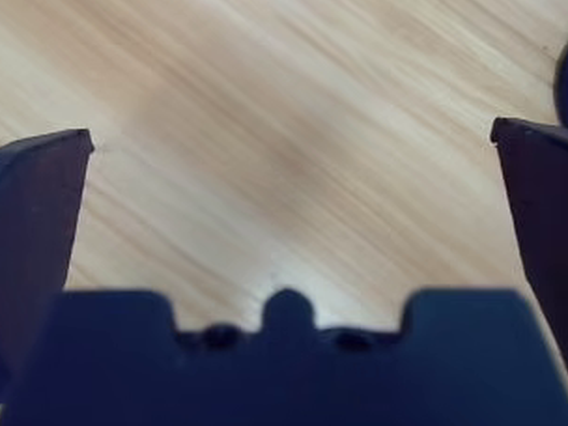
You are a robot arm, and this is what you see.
Input: Which has the lower depth value, the spot at <490, 198> or the spot at <238, 425>?
Output: The spot at <238, 425>.
Input: How far off is the spot at <352, 88> from the spot at <238, 425>? Roughly is fine.
Output: 282 millimeters.
Input: Depth-wise, which is further back, the spot at <60, 174> or the spot at <111, 159>?
Output: The spot at <111, 159>.
Input: how far is it the spot at <187, 141> to the spot at <397, 62>
Roughly is fine.
Output: 129 millimeters.
